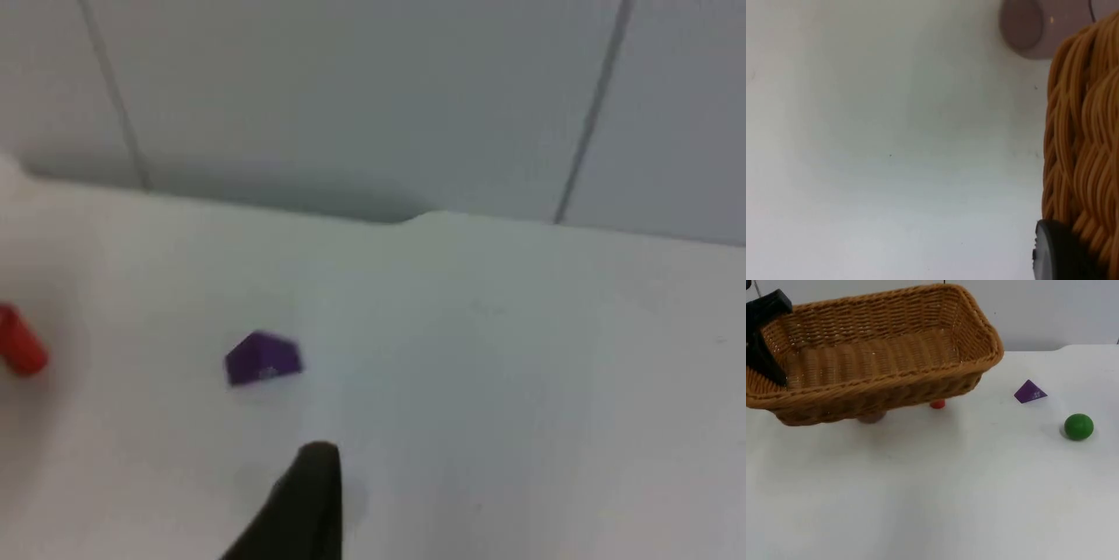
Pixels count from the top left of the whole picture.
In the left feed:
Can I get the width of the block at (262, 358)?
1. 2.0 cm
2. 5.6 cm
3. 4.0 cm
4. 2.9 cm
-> 3
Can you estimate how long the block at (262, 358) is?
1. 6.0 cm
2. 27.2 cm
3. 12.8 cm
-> 1
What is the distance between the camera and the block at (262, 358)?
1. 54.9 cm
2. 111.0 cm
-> 1
